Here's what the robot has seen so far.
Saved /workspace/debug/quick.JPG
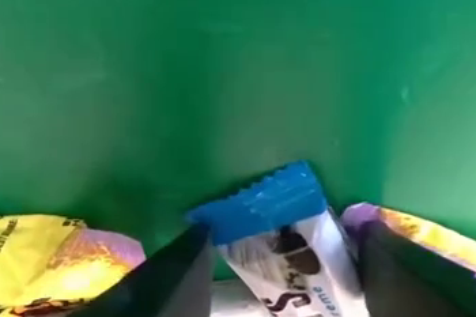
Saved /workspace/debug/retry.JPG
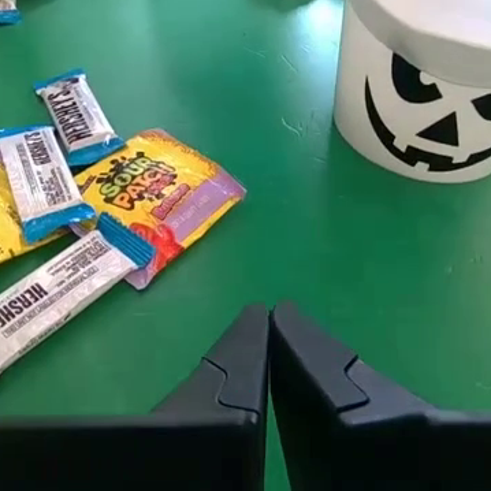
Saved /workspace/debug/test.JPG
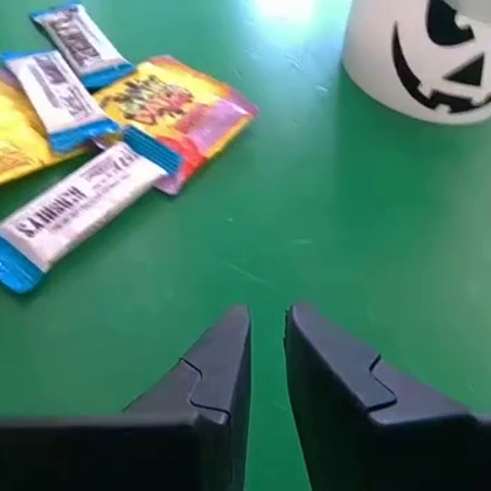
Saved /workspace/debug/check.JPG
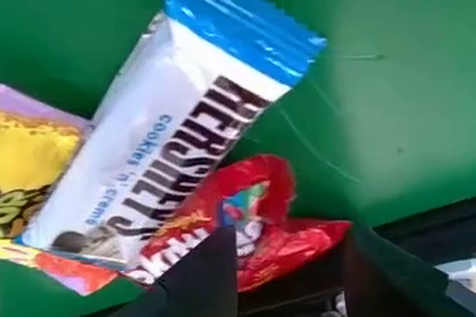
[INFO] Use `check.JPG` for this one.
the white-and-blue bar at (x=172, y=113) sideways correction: left 2.7 cm
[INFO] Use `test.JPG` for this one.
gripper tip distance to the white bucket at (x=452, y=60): 20.0 cm
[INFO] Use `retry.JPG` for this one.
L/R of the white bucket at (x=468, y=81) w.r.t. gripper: right
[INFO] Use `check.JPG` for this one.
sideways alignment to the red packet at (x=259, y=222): left 0.8 cm
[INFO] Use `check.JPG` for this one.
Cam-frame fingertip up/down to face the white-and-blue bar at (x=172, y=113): up
